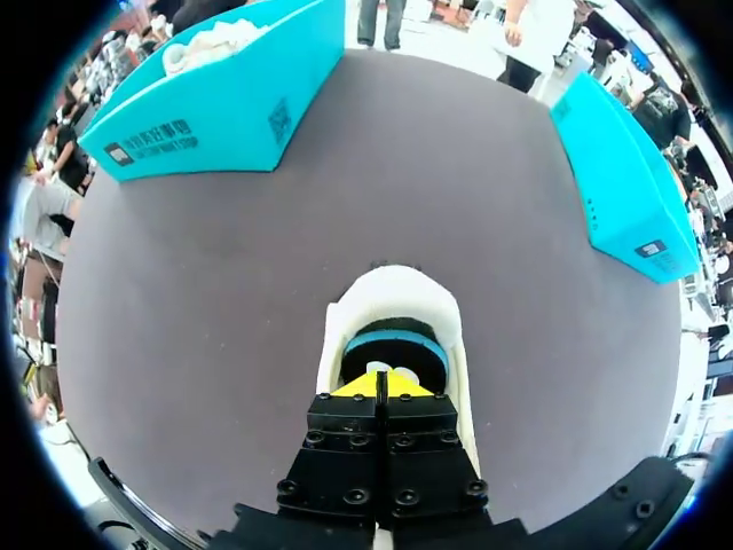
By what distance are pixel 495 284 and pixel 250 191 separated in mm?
261

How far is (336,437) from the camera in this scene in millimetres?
68

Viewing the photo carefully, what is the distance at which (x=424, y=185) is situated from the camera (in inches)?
8.94

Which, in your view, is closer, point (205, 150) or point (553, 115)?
point (205, 150)

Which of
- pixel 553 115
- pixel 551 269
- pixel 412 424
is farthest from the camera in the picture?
pixel 553 115

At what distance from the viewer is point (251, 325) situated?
18.3 cm

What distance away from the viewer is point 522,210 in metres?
0.24

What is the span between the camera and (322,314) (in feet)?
0.63

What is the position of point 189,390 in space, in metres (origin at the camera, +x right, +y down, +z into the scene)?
(-0.190, 0.106, 0.161)

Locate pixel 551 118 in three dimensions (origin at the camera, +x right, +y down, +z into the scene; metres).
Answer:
(0.327, -0.318, 0.301)

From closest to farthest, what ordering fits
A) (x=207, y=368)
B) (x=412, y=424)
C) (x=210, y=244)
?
(x=412, y=424)
(x=207, y=368)
(x=210, y=244)

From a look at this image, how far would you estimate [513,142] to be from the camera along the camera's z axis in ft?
0.86

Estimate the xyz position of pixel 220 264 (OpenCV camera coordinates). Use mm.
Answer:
(-154, -17, 191)

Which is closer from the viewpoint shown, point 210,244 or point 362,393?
point 362,393

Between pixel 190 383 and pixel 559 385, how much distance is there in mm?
385

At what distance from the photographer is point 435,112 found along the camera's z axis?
256mm

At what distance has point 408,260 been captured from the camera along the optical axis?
0.21 meters

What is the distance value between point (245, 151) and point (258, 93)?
67mm

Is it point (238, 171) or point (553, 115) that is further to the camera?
point (553, 115)

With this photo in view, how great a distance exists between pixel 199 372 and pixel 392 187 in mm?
261

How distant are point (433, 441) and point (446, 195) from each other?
219mm

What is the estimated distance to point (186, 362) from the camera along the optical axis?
0.17 m

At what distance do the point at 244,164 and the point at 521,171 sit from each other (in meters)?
0.33
